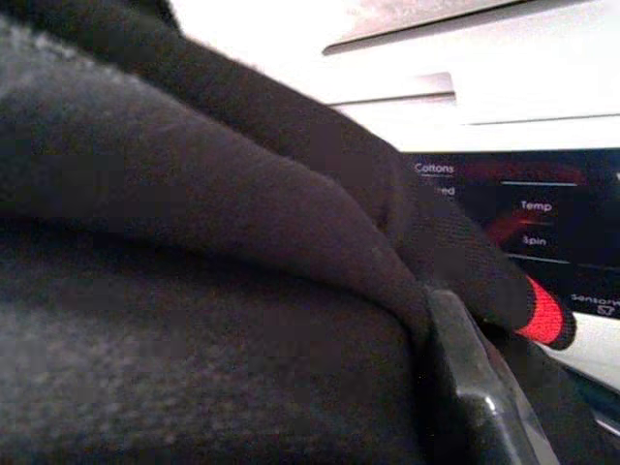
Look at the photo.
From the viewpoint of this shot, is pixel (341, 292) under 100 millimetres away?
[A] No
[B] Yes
[B]

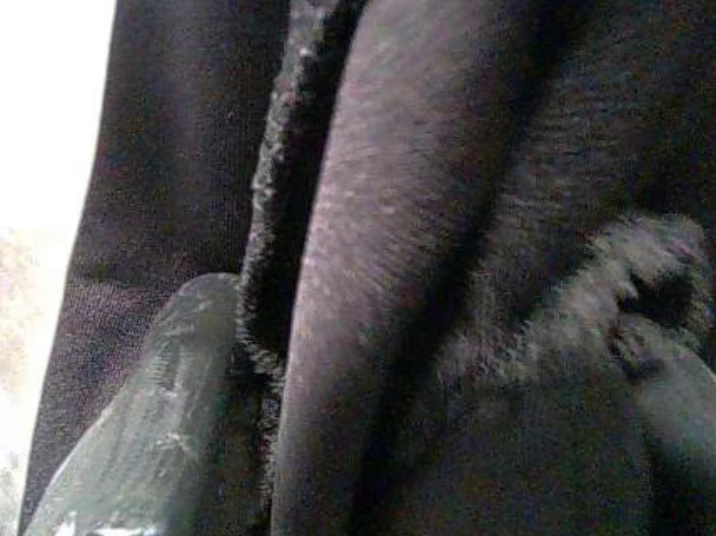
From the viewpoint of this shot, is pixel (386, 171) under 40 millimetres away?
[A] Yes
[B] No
[B]

